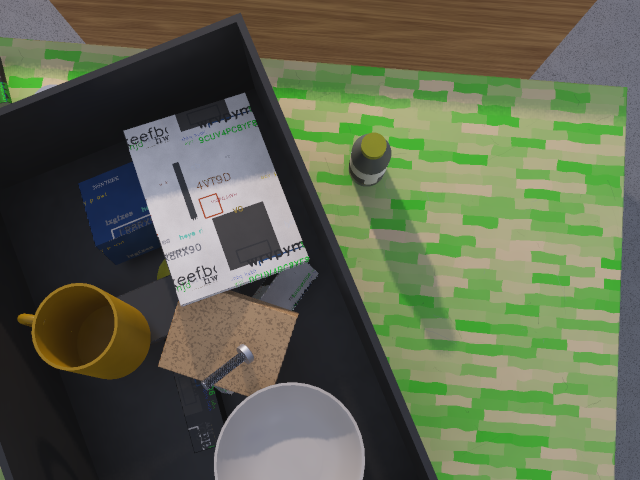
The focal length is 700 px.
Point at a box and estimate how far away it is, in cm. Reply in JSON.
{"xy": [220, 335], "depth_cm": 79.4}
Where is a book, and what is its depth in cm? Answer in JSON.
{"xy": [214, 199], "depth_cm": 80.7}
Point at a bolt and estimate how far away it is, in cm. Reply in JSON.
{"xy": [229, 366], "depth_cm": 76.8}
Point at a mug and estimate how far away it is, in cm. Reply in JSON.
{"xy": [88, 331], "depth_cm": 80.6}
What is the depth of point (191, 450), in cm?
91.7
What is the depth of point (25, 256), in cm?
94.7
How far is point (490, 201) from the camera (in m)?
0.96
